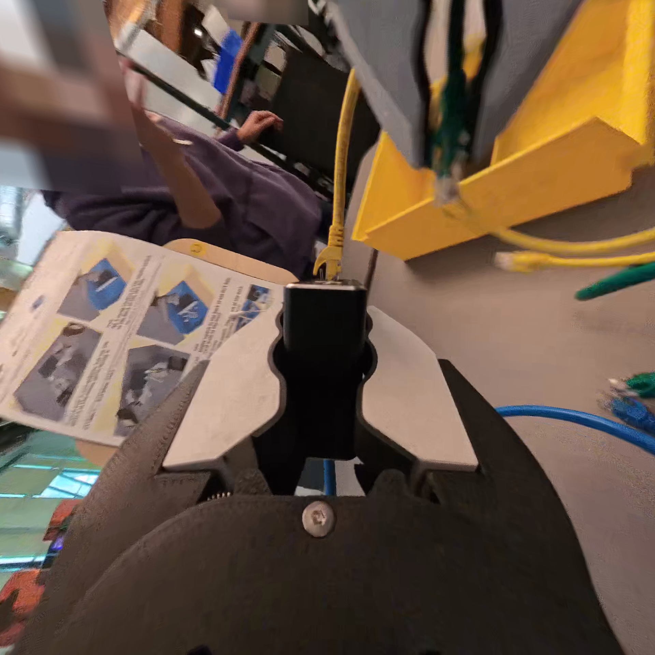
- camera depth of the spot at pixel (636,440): 0.165 m
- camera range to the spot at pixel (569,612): 0.043 m
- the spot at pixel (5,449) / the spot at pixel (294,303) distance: 7.397 m
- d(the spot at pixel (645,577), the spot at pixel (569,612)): 0.227 m
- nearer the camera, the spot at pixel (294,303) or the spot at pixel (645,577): the spot at pixel (294,303)
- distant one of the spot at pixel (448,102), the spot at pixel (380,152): the spot at pixel (380,152)
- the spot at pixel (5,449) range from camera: 4.648 m
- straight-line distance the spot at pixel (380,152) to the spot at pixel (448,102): 0.424 m
